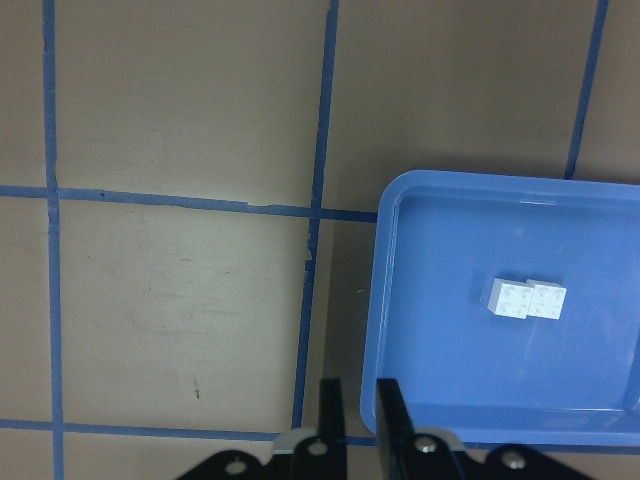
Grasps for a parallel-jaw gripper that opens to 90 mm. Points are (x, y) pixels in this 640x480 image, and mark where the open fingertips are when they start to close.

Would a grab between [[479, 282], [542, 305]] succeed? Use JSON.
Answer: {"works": false, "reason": "finger_hits_object"}

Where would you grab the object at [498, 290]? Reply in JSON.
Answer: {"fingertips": [[517, 322], [525, 269]]}

